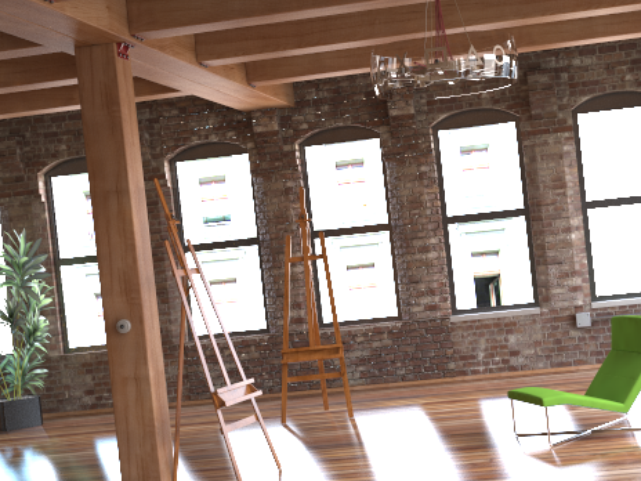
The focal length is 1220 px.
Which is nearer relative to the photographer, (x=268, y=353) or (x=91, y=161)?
(x=91, y=161)

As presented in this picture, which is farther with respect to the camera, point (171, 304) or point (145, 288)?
point (171, 304)

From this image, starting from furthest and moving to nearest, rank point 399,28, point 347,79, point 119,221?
point 347,79, point 399,28, point 119,221

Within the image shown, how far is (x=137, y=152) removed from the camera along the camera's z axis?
8.73 metres

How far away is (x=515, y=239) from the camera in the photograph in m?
12.9

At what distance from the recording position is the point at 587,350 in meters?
12.6

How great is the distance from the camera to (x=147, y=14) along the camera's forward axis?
8.47 m

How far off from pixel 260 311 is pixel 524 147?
339cm

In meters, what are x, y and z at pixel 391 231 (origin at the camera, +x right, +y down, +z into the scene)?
(0.77, -0.10, 13.17)

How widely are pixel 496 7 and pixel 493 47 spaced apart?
3.22 metres

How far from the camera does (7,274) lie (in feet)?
42.9

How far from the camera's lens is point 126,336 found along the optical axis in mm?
8536

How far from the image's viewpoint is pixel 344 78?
13.1 metres

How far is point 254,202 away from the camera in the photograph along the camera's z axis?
13491 millimetres

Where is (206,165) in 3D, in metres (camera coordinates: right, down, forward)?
(-1.25, -0.83, 13.64)

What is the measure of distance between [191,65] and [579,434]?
416 cm

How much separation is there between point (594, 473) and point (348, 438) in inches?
113

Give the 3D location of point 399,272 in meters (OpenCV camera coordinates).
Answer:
(0.85, 0.35, 13.06)

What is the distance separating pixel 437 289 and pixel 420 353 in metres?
0.70

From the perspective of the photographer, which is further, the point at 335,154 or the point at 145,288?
the point at 335,154

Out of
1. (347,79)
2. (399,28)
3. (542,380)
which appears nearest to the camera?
(399,28)

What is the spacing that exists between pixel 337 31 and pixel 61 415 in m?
6.25

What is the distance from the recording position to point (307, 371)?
1323 centimetres
